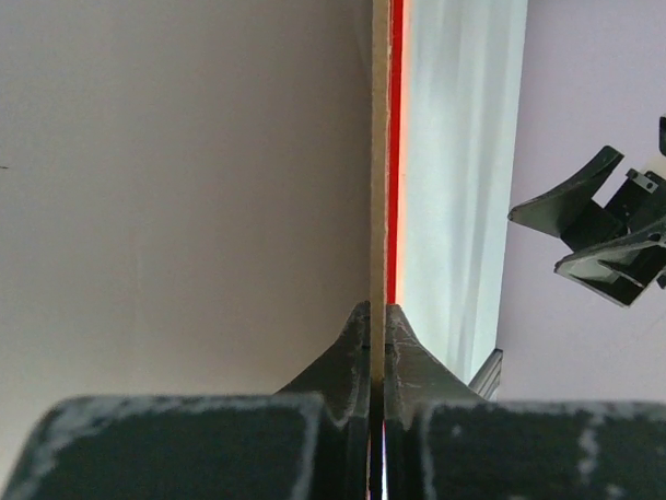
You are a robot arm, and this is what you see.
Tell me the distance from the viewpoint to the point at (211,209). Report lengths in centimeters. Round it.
That's 24 centimeters.

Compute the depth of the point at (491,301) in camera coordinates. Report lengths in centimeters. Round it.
Roughly 84 centimeters.

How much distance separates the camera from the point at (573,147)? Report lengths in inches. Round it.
Depth: 33 inches.

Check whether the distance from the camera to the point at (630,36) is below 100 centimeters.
Yes.

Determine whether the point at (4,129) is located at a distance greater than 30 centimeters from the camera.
No.

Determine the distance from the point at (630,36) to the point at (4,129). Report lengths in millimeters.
Just about 919 millimeters.

